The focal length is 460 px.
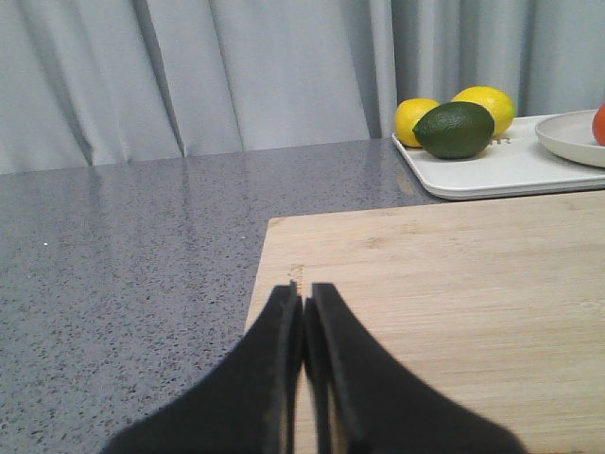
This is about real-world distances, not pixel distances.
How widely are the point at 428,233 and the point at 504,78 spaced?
44.1 centimetres

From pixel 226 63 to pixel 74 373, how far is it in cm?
48.5

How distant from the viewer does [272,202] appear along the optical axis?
1.544ft

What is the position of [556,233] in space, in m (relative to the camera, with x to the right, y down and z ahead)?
(0.170, 0.018, 0.315)

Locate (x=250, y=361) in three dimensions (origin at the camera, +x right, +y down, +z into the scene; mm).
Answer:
(-9, 27, 80)

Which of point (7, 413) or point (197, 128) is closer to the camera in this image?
point (7, 413)

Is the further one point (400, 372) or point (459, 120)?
point (459, 120)

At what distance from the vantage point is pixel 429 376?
7.92 inches

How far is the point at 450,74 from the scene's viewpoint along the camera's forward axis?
707mm

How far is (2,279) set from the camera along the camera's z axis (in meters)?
0.372

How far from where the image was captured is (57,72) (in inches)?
25.10

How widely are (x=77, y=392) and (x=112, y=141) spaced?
19.76 inches

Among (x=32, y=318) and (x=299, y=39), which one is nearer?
(x=32, y=318)

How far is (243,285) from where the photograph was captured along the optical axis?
321 mm

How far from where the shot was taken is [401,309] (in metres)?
0.249

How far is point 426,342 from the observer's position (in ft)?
0.730

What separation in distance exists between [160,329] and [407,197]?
265mm

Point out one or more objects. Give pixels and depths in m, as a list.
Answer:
- tray (492, 168): 0.496 m
